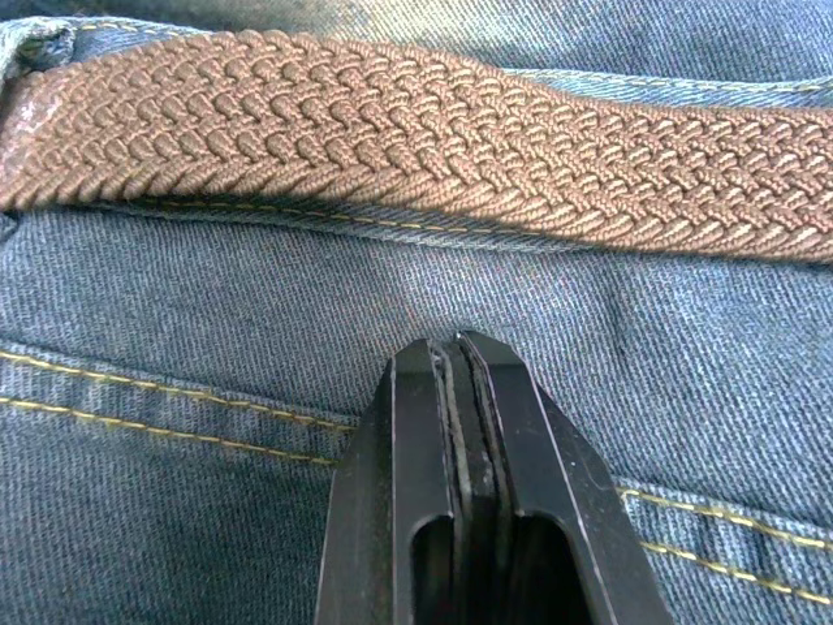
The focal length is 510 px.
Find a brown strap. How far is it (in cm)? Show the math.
Pixel: (247, 113)
Edges: (415, 209), (425, 51)
Span in the image = √((425 − 415)² + (209 − 51)²) = 158 px
True span ≈ 2.9 cm
Distance = focal length × true span ÷ span in the image = 510 × 2.9 ÷ 158 = 9.4 cm
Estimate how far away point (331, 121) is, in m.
0.091
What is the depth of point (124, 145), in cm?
9.2
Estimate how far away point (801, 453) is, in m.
0.082
